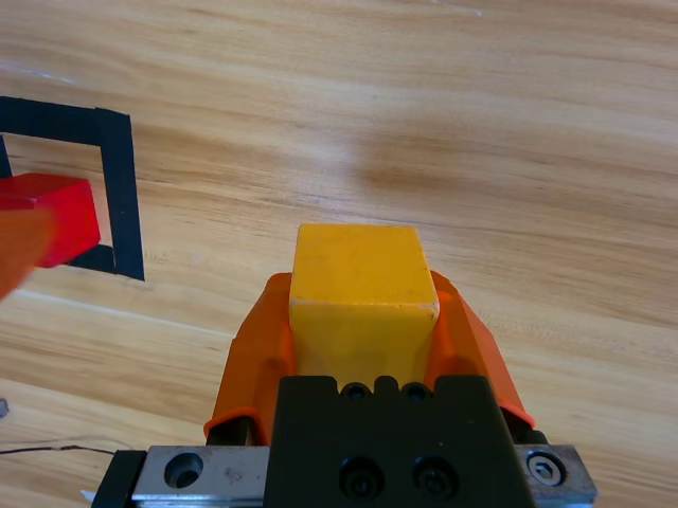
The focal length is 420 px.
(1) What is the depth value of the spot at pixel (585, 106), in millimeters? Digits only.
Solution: 183
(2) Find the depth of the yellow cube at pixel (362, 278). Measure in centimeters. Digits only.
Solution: 12.1
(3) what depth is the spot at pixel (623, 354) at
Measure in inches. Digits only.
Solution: 9.2
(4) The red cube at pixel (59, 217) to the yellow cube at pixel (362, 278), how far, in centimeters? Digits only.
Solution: 19.0
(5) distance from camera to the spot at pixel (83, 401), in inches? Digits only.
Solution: 12.8
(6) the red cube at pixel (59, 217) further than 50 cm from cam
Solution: nope
